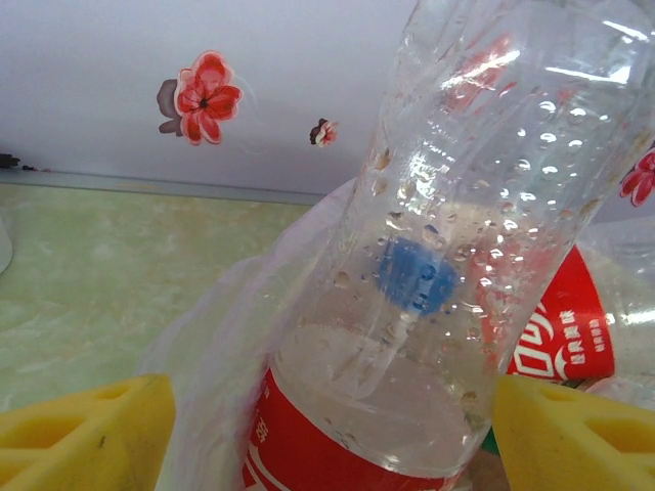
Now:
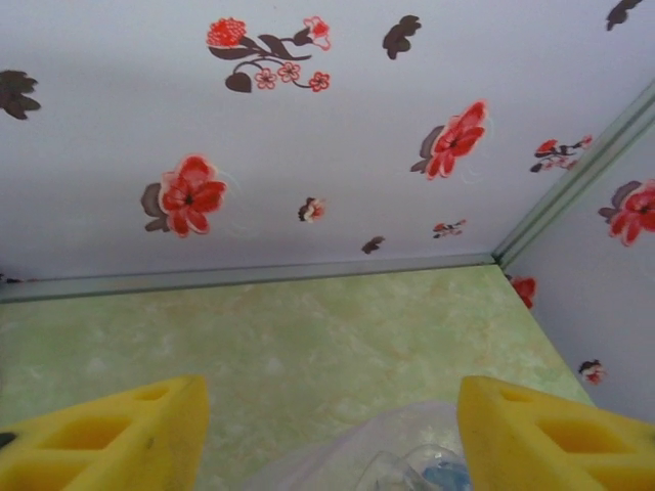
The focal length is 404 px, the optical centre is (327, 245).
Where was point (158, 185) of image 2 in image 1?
[174, 82]
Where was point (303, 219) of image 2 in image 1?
[314, 142]
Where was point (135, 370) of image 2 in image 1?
[139, 260]
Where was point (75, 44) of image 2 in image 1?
out of view
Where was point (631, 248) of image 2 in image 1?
[640, 207]
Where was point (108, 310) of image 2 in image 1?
[118, 205]
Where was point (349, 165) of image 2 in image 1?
[364, 87]
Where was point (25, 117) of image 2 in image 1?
out of view
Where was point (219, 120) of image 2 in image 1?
[239, 16]
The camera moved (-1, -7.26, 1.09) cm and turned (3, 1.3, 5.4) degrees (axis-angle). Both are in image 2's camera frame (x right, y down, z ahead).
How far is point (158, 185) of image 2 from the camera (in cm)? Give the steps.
In image 1: (174, 82)
Lens distortion: small
With the camera's turn undone = (174, 82) rotated by (-3, -1.3, -5.4) degrees = (153, 120)
Shift in y = 120 − 185 = -65 px
Pixels from centre = 120 − 245 = -125 px
Depth = (focal length × move down − pixels from centre × move ahead) / shift = (404 × (-7.26) − (-125) × 1.09) / (-65) = (-2933.04 − (-136.25)) / (-65) = -2796.79 / (-65) = 43.0 cm
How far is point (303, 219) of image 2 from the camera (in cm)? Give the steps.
In image 1: (314, 142)
Lens distortion: small
With the camera's turn undone = (314, 142) rotated by (-3, -1.3, -5.4) degrees = (296, 166)
Shift in y = 166 − 219 = -53 px
Pixels from centre = 166 − 245 = -79 px
Depth = (focal length × move down − pixels from centre × move ahead) / shift = (404 × (-7.26) − (-79) × 1.09) / (-53) = (-2933.04 − (-86.11)) / (-53) = -2846.93 / (-53) = 53.7 cm
